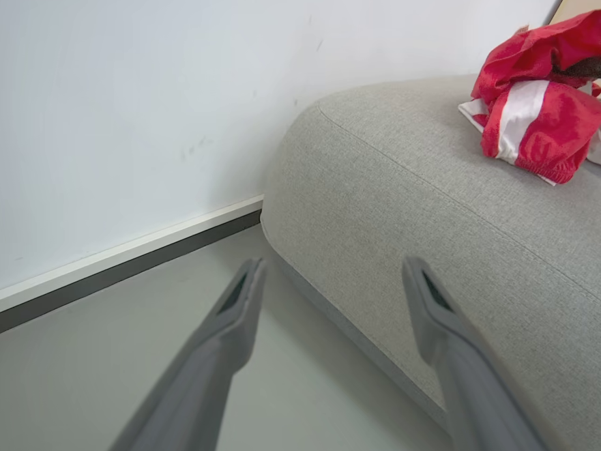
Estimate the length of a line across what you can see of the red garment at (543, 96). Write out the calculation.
Real size ≈ 16.7 cm
Edge pixels: (516, 165), (574, 17)
Size in pixels = √((574 − 516)² + (165 − 17)²) = 159 px
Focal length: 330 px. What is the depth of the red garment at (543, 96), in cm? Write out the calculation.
Distance from the camera = focal length × real size / size in pixels = 330 × 16.7 / 159 = 34.7 cm
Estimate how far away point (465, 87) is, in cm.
51.4
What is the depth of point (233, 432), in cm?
42.2
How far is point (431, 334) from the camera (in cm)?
8.0
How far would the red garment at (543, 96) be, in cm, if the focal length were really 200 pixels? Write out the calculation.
Distance from the camera = focal length × real size / size in pixels = 200 × 16.7 / 159 = 21.0 cm
